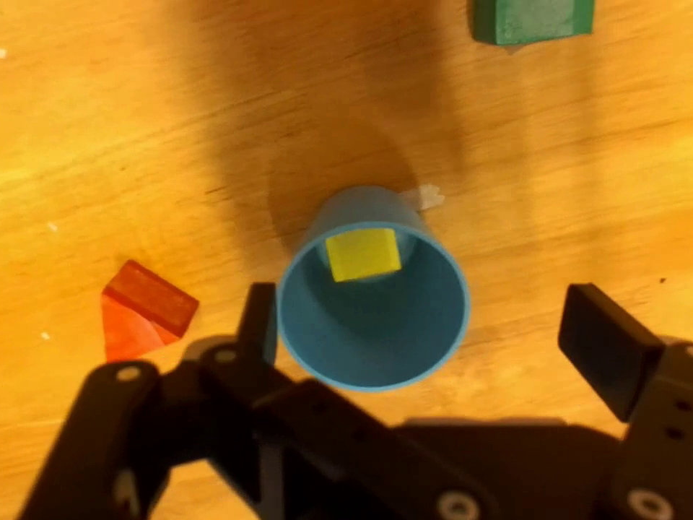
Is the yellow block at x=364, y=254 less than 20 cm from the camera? no
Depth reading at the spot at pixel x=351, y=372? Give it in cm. 23.1 cm
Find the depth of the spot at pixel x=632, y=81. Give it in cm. 26.0 cm
